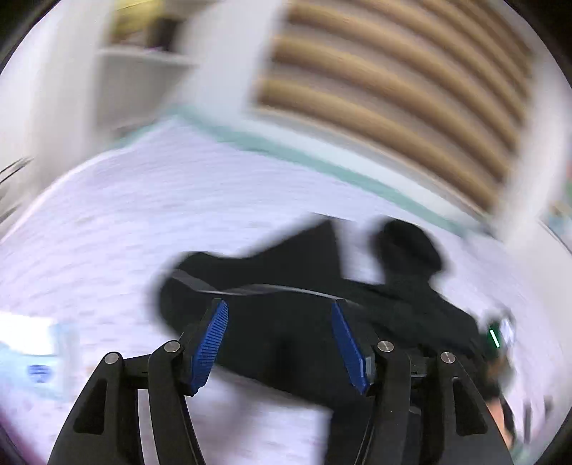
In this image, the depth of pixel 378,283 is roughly 20.2 in.
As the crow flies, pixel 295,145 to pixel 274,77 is 12.2 in.
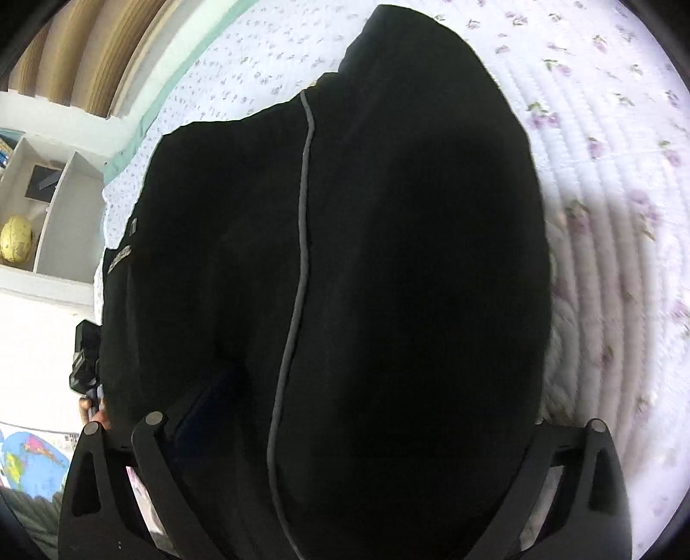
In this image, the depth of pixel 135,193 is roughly 21.2 in.
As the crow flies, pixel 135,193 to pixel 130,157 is 11.7 in.
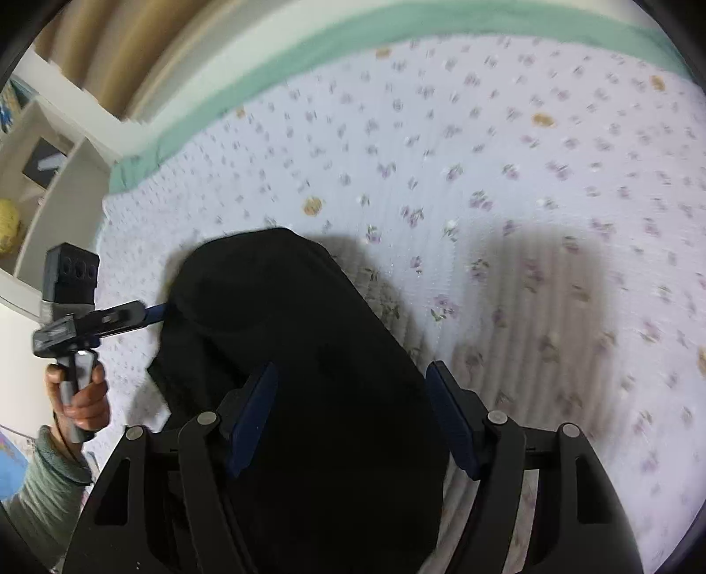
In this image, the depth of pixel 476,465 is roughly 2.4 in.
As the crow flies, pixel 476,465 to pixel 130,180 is 38.2 in.
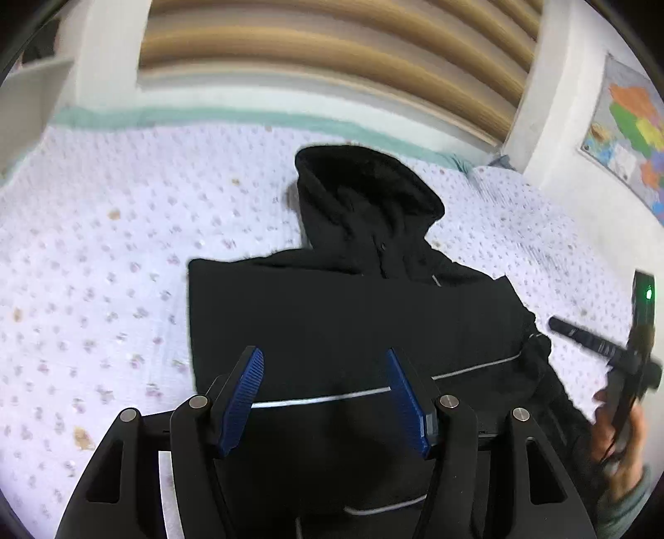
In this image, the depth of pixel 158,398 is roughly 7.7 in.
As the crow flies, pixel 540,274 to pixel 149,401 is 36.0 in.
